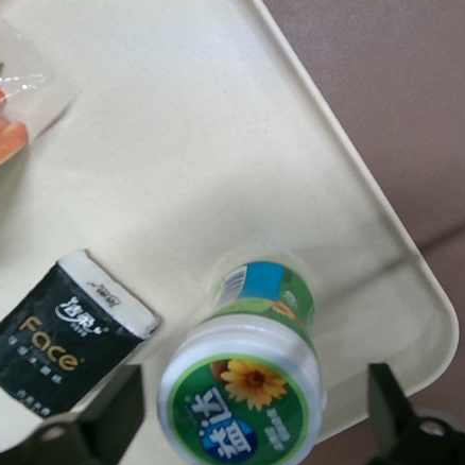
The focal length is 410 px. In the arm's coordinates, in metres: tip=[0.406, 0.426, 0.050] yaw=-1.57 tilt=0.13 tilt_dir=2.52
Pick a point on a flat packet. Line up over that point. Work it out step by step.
Flat packet: at (64, 330)
Spot straight below the gripper: (259, 370)
Gap right in the image ≈ -0.096 m
Gap up in the image ≈ 0.001 m
Image right, in the arm's axes = (cos(yaw), sin(yaw)) = (cos(-1.57), sin(-1.57)) = (0.001, -1.000)
Image up, in the arm's axes = (-sin(yaw), cos(yaw)) = (1.000, 0.001)
Move = gap right × image right + gap up × image up = -0.096 × (0.001, -1.000) + 0.001 × (1.000, 0.001) = (0.001, 0.096) m
Target = tip + move = (0.406, 0.426) + (0.001, 0.096) = (0.407, 0.522) m
Distance to move = √(0.001² + 0.096²) = 0.096 m
Lined up before the move (within 0.02 m)? 0.096 ≥ 0.02, so no
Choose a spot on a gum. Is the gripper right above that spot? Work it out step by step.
Gum: at (243, 394)
Spot straight below the gripper: (259, 370)
Gap right in the image ≈ -0.002 m
Gap up in the image ≈ 0.007 m (measured parallel to the ground, though from here the point appears below the landing spot)
Image right, in the arm's axes = (cos(yaw), sin(yaw)) = (cos(-1.57), sin(-1.57)) = (0.001, -1.000)
Image up, in the arm's axes = (-sin(yaw), cos(yaw)) = (1.000, 0.001)
Move = gap right × image right + gap up × image up = -0.002 × (0.001, -1.000) + 0.007 × (1.000, 0.001) = (0.007, 0.002) m
Target = tip + move = (0.406, 0.426) + (0.007, 0.002) = (0.413, 0.428) m
Distance to move = √(0.007² + 0.002²) = 0.007 m
Lined up (within 0.02 m)? 0.007 < 0.02, so yes
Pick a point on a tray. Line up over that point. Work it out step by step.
Tray: at (207, 134)
Spot straight below the gripper: (259, 370)
Gap right in the image ≈ -0.029 m
Gap up in the image ≈ 0.088 m
Image right, in the arm's axes = (cos(yaw), sin(yaw)) = (cos(-1.57), sin(-1.57)) = (0.001, -1.000)
Image up, in the arm's axes = (-sin(yaw), cos(yaw)) = (1.000, 0.001)
Move = gap right × image right + gap up × image up = -0.029 × (0.001, -1.000) + 0.088 × (1.000, 0.001) = (0.088, 0.029) m
Target = tip + move = (0.406, 0.426) + (0.088, 0.029) = (0.494, 0.455) m
Distance to move = √(0.088² + 0.029²) = 0.093 m
Lined up before the move (within 0.02 m)? 0.093 ≥ 0.02, so no
